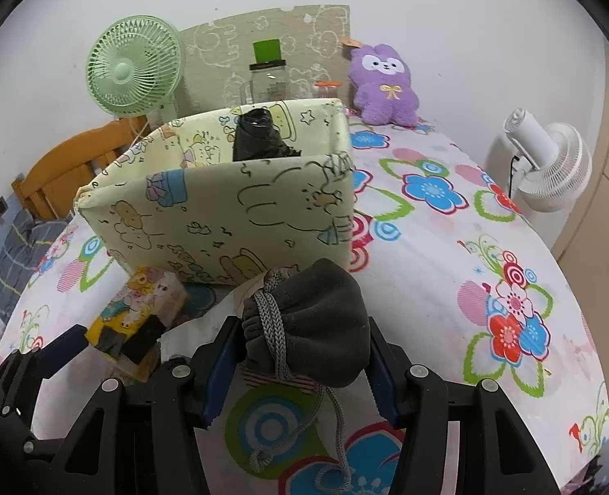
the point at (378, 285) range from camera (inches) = 7
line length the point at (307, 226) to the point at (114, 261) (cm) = 23
